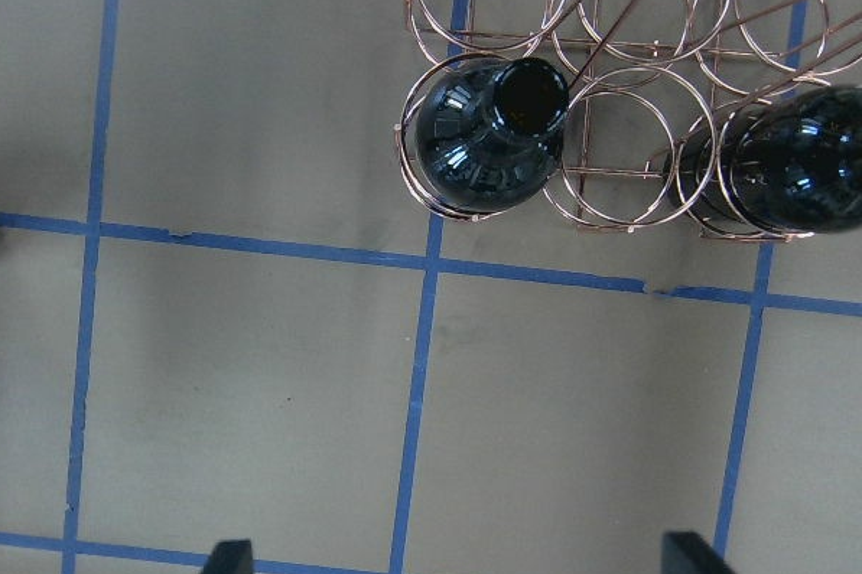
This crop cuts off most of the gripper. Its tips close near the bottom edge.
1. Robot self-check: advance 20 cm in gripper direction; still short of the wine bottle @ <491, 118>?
no
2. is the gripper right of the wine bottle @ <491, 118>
no
